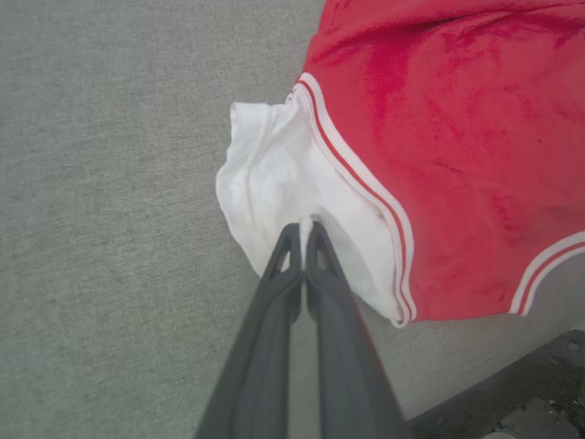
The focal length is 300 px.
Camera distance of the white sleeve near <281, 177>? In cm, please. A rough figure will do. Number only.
17
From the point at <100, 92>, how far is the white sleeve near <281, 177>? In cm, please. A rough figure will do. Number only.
12
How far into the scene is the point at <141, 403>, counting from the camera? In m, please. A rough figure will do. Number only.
0.15
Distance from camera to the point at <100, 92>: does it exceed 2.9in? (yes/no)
Yes.
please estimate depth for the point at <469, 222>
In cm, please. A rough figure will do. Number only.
18
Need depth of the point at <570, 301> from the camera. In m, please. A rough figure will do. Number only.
0.19
